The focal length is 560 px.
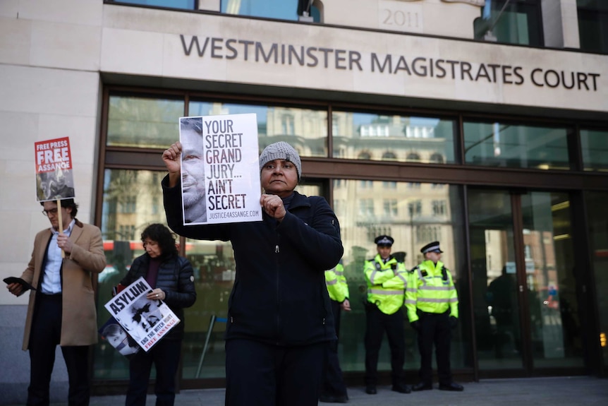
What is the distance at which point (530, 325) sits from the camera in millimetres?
9508

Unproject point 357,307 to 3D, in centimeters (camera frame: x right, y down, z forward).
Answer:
(83, 164, 883)

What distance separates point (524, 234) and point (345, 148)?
355 centimetres

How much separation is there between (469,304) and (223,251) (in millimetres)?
4024

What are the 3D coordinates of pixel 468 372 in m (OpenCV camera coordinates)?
(2.62, 2.70, 8.97)

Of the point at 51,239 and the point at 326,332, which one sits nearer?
the point at 326,332

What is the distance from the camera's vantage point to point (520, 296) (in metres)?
9.51

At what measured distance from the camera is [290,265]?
285cm

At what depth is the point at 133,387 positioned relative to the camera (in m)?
5.39

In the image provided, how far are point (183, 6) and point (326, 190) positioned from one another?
11.9ft

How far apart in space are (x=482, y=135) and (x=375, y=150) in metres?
2.01

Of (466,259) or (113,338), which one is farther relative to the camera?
(466,259)

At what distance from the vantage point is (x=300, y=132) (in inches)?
353

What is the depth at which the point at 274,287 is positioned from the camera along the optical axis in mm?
2787

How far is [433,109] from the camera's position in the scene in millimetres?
9531

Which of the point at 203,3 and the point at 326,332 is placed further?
the point at 203,3

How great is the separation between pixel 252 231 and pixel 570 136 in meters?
8.90

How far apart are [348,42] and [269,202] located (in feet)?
21.8

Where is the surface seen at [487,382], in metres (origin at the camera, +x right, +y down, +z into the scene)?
(2.91, 2.84, 8.91)

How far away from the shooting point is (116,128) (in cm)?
825

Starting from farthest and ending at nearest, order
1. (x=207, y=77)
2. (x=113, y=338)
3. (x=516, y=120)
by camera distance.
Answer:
(x=516, y=120)
(x=207, y=77)
(x=113, y=338)

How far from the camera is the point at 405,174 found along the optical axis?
30.2 ft

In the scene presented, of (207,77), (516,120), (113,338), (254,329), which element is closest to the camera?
(254,329)
